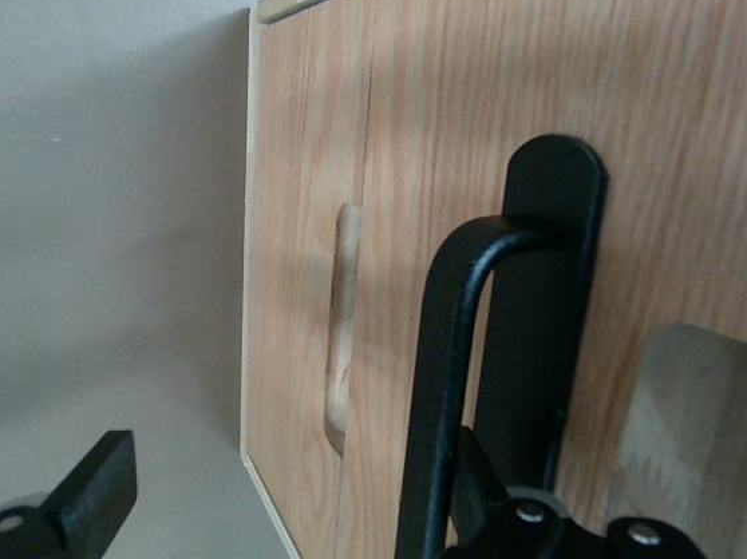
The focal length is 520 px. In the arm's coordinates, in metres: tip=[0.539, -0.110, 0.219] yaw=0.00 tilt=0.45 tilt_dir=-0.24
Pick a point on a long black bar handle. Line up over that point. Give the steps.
Long black bar handle: pixel (447, 359)
Where the gripper would land: (167, 247)
Gap right in the picture ~ 0.025 m
Gap up in the picture ~ 0.035 m (as if seen from straight overhead; perspective puts the point's pixel below the landing spot)
Picture right, in the arm's axes = (cos(yaw), sin(yaw)) = (cos(0.00), sin(0.00)) = (1.000, 0.000)
Picture up, in the arm's axes = (-sin(yaw), cos(yaw)) = (0.000, 1.000)
Move = gap right * picture right + gap up * picture up = 0.025 * (1.000, 0.000) + 0.035 * (0.000, 1.000) = (0.025, 0.035) m
Goal = tip + move = (0.539, -0.110) + (0.025, 0.035) = (0.564, -0.075) m
Length of the move = sqrt(0.025**2 + 0.035**2) = 0.043 m
Lined up before moving (within 0.02 m)? 0.043 >= 0.02, so no
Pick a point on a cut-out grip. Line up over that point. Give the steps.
Cut-out grip: pixel (346, 318)
Where the gripper would land: (167, 247)
Gap right in the picture ~ 0.056 m
Gap up in the picture ~ -0.004 m
Picture right, in the arm's axes = (cos(yaw), sin(yaw)) = (cos(0.00), sin(0.00)) = (1.000, 0.000)
Picture up, in the arm's axes = (-sin(yaw), cos(yaw)) = (0.000, 1.000)
Move = gap right * picture right + gap up * picture up = 0.056 * (1.000, 0.000) + (-0.004) * (0.000, 1.000) = (0.056, -0.004) m
Goal = tip + move = (0.539, -0.110) + (0.056, -0.004) = (0.595, -0.114) m
Length of the move = sqrt(0.056**2 + (-0.004)**2) = 0.056 m
Lined up before moving (within 0.02 m)? 0.056 >= 0.02, so no
